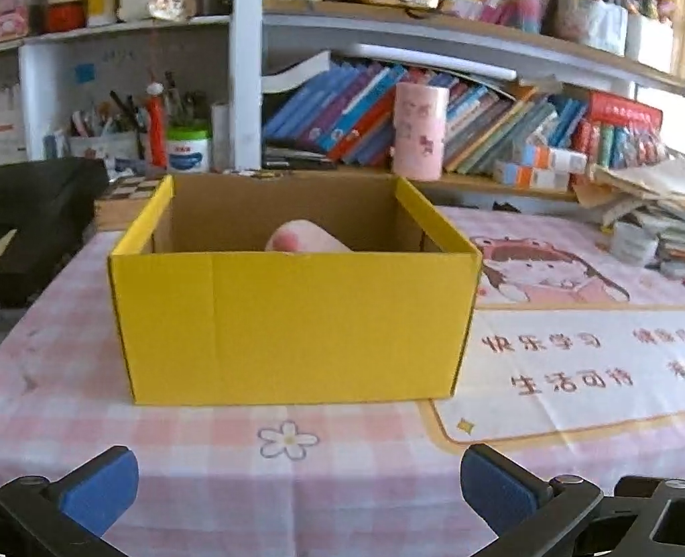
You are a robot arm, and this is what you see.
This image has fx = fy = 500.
Question: Between the spot at (555, 325) and the spot at (329, 26), how far is it (mm)? Answer in a sentence.
Answer: They're about 647 millimeters apart.

Question: How far back from the lens is the spot at (202, 17) (mm)? Answer in a sentence.
Answer: The depth is 731 millimeters.

Question: what is distance of the spot at (533, 432) to the camera
In mm, please. Answer in a sentence.
Answer: The spot at (533, 432) sits about 333 millimeters away.

Question: Range to the spot at (451, 410) (mm)? Tell me briefly.
Answer: 352 millimeters, roughly.

Question: Along the viewing direction, how far away is the spot at (329, 26) (mm)? Answer in a sentence.
Answer: The spot at (329, 26) sits about 821 millimeters away.

Question: What's the depth to the spot at (674, 225) (mm)? Tell me briefly.
Answer: About 709 millimeters from the camera.

Question: Report the depth value at the spot at (555, 325). In mm, please. Tell me briefly.
Answer: Looks like 483 millimeters.

